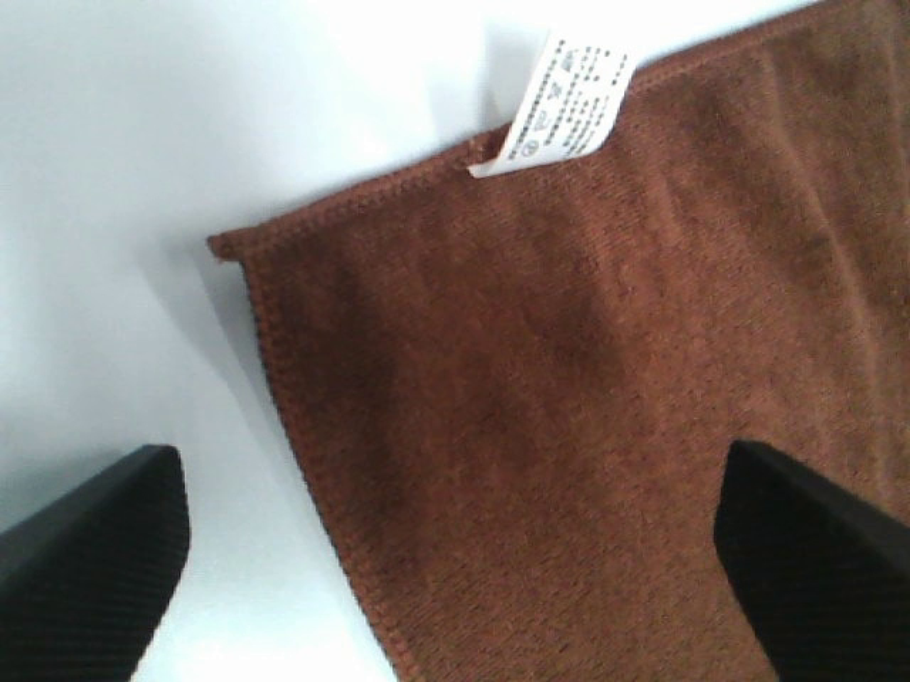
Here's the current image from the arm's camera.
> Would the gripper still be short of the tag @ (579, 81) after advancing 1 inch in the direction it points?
Yes
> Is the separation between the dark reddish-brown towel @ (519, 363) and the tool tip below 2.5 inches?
Yes
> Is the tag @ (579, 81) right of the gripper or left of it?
Right
